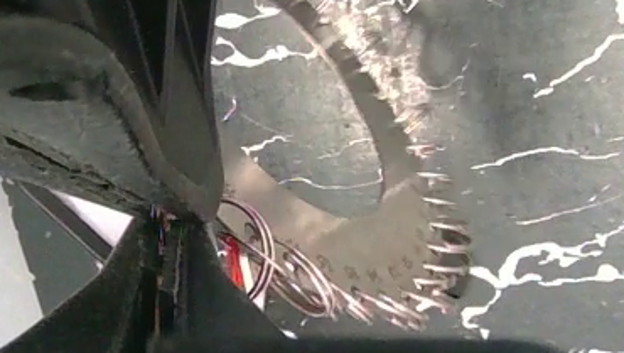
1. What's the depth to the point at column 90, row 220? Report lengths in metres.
Approx. 0.391 metres.
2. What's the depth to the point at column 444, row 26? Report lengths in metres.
Approx. 0.301 metres.
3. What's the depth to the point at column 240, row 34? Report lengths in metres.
Approx. 0.327 metres.
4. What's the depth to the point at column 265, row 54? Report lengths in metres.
Approx. 0.327 metres.
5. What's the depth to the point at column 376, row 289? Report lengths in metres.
Approx. 0.354 metres.
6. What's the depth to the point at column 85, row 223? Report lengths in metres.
Approx. 0.393 metres.
